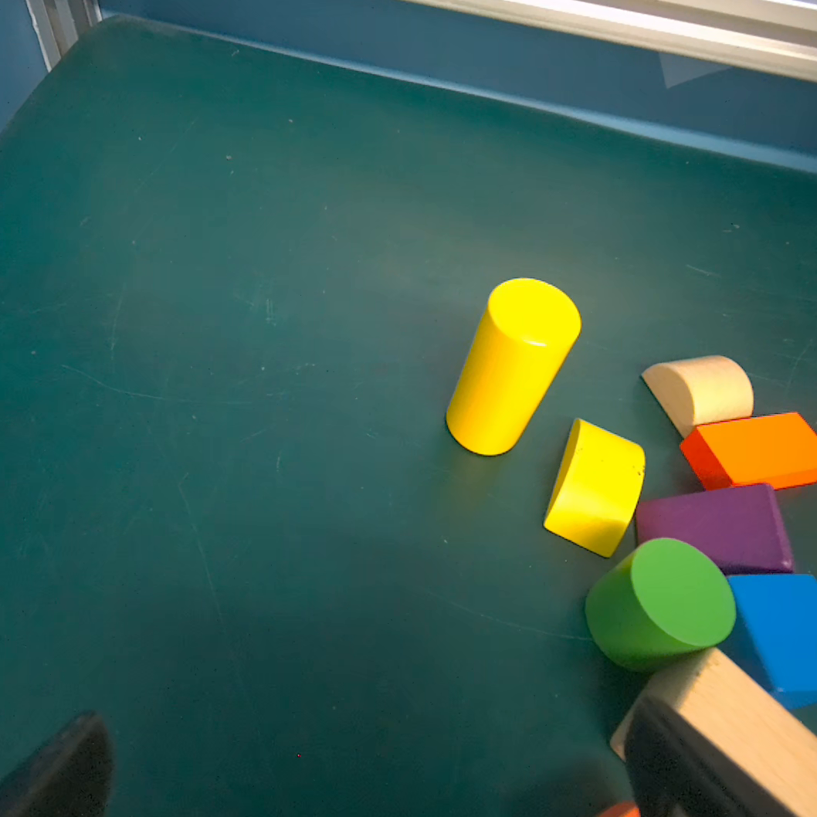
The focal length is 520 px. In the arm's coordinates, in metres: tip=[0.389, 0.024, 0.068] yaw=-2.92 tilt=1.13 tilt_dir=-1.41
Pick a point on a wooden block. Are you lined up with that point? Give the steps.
Wooden block: at (758, 450)
Going straight down, the gripper lands at: (339, 760)
Error right in the picture ~ 0.157 m
Error up in the picture ~ 0.095 m
Picture right, in the arm's axes = (cos(yaw), sin(yaw)) = (cos(-2.92), sin(-2.92)) = (-0.976, -0.220)
Picture up, in the arm's axes = (-sin(yaw), cos(yaw)) = (0.220, -0.976)
Move = error right * picture right + error up * picture up = 0.157 * (-0.976, -0.220) + 0.095 * (0.220, -0.976) = (-0.132, -0.127) m
Goal = tip + move = (0.389, 0.024) + (-0.132, -0.127) = (0.257, -0.103) m
Distance to move = sqrt((-0.132)**2 + (-0.127)**2) = 0.183 m
Lined up (within 0.02 m)? 0.183 >= 0.02, so no
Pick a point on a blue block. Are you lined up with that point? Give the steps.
Blue block: at (789, 646)
Going straight down, the gripper lands at: (339, 760)
Error right in the picture ~ 0.120 m
Error up in the picture ~ 0.023 m
Picture right, in the arm's axes = (cos(yaw), sin(yaw)) = (cos(-2.92), sin(-2.92)) = (-0.976, -0.220)
Picture up, in the arm's axes = (-sin(yaw), cos(yaw)) = (0.220, -0.976)
Move = error right * picture right + error up * picture up = 0.120 * (-0.976, -0.220) + 0.023 * (0.220, -0.976) = (-0.112, -0.049) m
Goal = tip + move = (0.389, 0.024) + (-0.112, -0.049) = (0.277, -0.025) m
Distance to move = sqrt((-0.112)**2 + (-0.049)**2) = 0.122 m
Lined up (within 0.02 m)? 0.122 >= 0.02, so no
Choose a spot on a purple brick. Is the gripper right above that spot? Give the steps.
Purple brick: at (727, 521)
Going straight down, the gripper lands at: (339, 760)
Error right in the picture ~ 0.124 m
Error up in the picture ~ 0.061 m
Picture right, in the arm's axes = (cos(yaw), sin(yaw)) = (cos(-2.92), sin(-2.92)) = (-0.976, -0.220)
Picture up, in the arm's axes = (-sin(yaw), cos(yaw)) = (0.220, -0.976)
Move = error right * picture right + error up * picture up = 0.124 * (-0.976, -0.220) + 0.061 * (0.220, -0.976) = (-0.108, -0.087) m
Goal = tip + move = (0.389, 0.024) + (-0.108, -0.087) = (0.281, -0.063) m
Distance to move = sqrt((-0.108)**2 + (-0.087)**2) = 0.139 m
Lined up (within 0.02 m)? 0.139 >= 0.02, so no
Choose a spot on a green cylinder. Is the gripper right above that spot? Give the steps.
Green cylinder: at (661, 605)
Going straight down, the gripper lands at: (339, 760)
Error right in the picture ~ 0.086 m
Error up in the picture ~ 0.032 m
Picture right, in the arm's axes = (cos(yaw), sin(yaw)) = (cos(-2.92), sin(-2.92)) = (-0.976, -0.220)
Picture up, in the arm's axes = (-sin(yaw), cos(yaw)) = (0.220, -0.976)
Move = error right * picture right + error up * picture up = 0.086 * (-0.976, -0.220) + 0.032 * (0.220, -0.976) = (-0.077, -0.050) m
Goal = tip + move = (0.389, 0.024) + (-0.077, -0.050) = (0.312, -0.026) m
Distance to move = sqrt((-0.077)**2 + (-0.050)**2) = 0.092 m
Lined up (within 0.02 m)? 0.092 >= 0.02, so no
